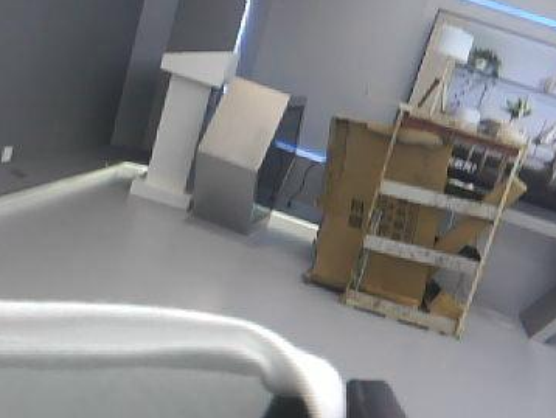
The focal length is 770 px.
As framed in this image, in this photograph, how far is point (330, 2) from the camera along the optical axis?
5977mm

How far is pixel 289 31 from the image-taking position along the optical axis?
20.028 feet

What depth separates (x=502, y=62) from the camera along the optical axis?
5415mm

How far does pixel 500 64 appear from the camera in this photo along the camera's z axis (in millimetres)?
5418
